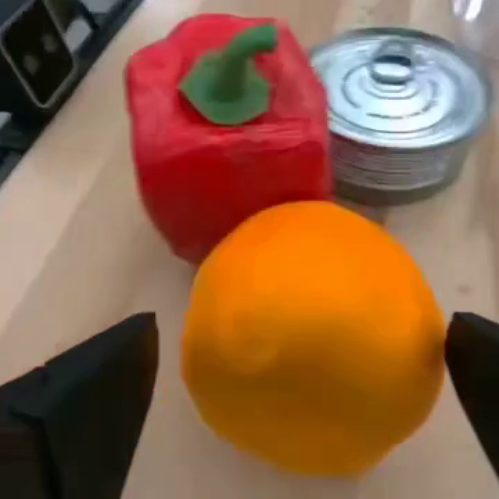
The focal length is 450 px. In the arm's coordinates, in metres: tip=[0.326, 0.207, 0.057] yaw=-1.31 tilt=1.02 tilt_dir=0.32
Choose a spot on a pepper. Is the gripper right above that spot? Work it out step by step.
Pepper: pixel (225, 132)
Spot straight below the gripper: (300, 328)
Gap right in the picture ≈ -0.019 m
Gap up in the picture ≈ 0.055 m
Picture right, in the arm's axes = (cos(yaw), sin(yaw)) = (cos(-1.31), sin(-1.31)) = (0.258, -0.966)
Picture up, in the arm's axes = (-sin(yaw), cos(yaw)) = (0.966, 0.258)
Move = gap right · picture right + gap up · picture up = -0.019 · (0.258, -0.966) + 0.055 · (0.966, 0.258) = (0.048, 0.033) m
Goal = tip + move = (0.326, 0.207) + (0.048, 0.033) = (0.374, 0.240) m
Distance to move = √(0.048² + 0.033²) = 0.058 m
Lined up (within 0.02 m)? 0.058 ≥ 0.02, so no
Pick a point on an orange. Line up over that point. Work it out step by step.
Orange: pixel (313, 333)
Spot straight below the gripper: (300, 328)
Gap right in the picture ≈ 0.003 m
Gap up in the picture ≈ -0.009 m
Picture right, in the arm's axes = (cos(yaw), sin(yaw)) = (cos(-1.31), sin(-1.31)) = (0.258, -0.966)
Picture up, in the arm's axes = (-sin(yaw), cos(yaw)) = (0.966, 0.258)
Move = gap right · picture right + gap up · picture up = 0.003 · (0.258, -0.966) + (-0.009) · (0.966, 0.258) = (-0.008, -0.005) m
Goal = tip + move = (0.326, 0.207) + (-0.008, -0.005) = (0.318, 0.202) m
Distance to move = √((-0.008)² + (-0.005)²) = 0.009 m
Lined up before the move (within 0.02 m)? 0.009 < 0.02, so yes
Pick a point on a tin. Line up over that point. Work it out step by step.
Tin: pixel (401, 103)
Spot straight below the gripper: (300, 328)
Gap right in the picture ≈ 0.048 m
Gap up in the picture ≈ 0.115 m
Picture right, in the arm's axes = (cos(yaw), sin(yaw)) = (cos(-1.31), sin(-1.31)) = (0.258, -0.966)
Picture up, in the arm's axes = (-sin(yaw), cos(yaw)) = (0.966, 0.258)
Move = gap right · picture right + gap up · picture up = 0.048 · (0.258, -0.966) + 0.115 · (0.966, 0.258) = (0.123, -0.017) m
Goal = tip + move = (0.326, 0.207) + (0.123, -0.017) = (0.449, 0.190) m
Distance to move = √(0.123² + (-0.017)²) = 0.124 m
Lined up before the move (within 0.02 m)? 0.124 ≥ 0.02, so no
